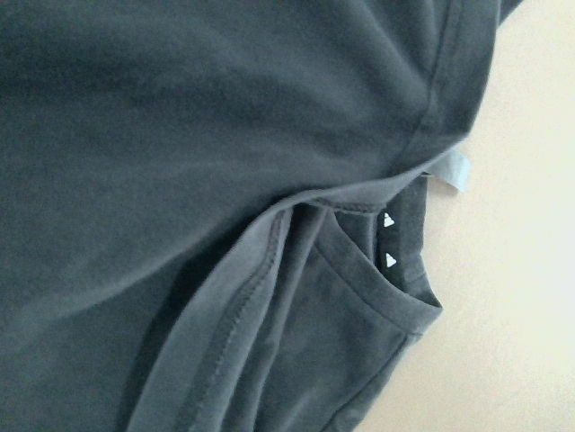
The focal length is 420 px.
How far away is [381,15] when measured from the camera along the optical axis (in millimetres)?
163

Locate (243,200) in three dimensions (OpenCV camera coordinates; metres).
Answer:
(-0.016, -0.005, 0.147)

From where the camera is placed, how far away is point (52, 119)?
5.12 inches

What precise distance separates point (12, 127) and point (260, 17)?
0.088 metres

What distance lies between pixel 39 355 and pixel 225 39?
122mm

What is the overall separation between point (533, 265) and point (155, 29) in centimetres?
23.2

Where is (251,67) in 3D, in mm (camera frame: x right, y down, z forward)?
(-13, -52, 147)

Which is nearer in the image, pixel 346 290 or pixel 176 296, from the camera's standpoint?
pixel 176 296

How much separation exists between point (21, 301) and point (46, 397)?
4.0cm

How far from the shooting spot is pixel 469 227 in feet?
0.711

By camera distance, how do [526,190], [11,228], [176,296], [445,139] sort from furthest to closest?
[526,190], [445,139], [176,296], [11,228]

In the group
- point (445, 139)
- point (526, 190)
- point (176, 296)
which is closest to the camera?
point (176, 296)

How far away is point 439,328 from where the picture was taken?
218mm

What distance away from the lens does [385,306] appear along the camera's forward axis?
0.609ft

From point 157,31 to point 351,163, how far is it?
0.273 ft

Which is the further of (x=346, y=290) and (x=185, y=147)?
(x=346, y=290)

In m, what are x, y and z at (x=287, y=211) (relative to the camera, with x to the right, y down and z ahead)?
(0.000, -0.001, 0.154)

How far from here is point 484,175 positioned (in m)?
0.216

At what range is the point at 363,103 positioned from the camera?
16.4 cm

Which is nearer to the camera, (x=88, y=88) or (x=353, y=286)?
(x=88, y=88)

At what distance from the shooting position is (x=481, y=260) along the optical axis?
8.80 inches

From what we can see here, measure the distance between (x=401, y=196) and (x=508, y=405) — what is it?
16.1 centimetres

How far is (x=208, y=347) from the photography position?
0.497 feet
